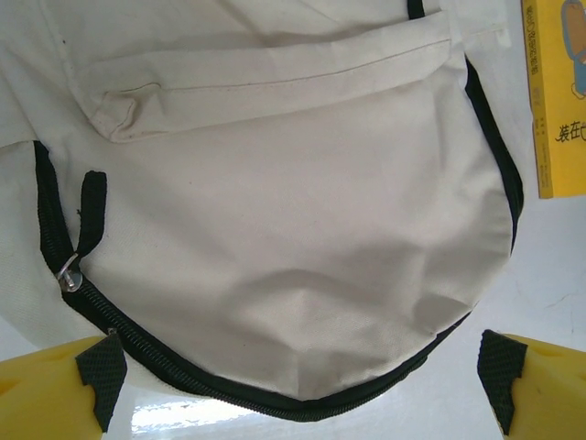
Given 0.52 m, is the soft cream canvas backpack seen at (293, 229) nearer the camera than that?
yes
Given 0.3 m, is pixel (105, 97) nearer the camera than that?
yes
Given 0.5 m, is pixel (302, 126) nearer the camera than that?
yes
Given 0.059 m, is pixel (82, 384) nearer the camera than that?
no
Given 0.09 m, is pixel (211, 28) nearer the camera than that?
no
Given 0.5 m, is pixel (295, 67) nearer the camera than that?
yes
